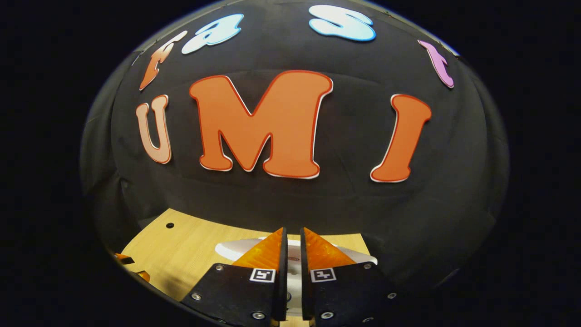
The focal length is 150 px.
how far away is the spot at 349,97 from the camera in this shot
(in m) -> 0.267 m from the camera.
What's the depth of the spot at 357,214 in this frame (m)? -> Roughly 0.464 m.
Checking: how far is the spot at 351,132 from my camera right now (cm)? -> That's 31.2 cm.
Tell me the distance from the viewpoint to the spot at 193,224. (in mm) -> I'd estimate 606 mm.
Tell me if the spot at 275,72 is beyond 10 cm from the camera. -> Yes
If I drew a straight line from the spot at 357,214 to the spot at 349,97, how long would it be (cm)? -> Approximately 43.3 cm.
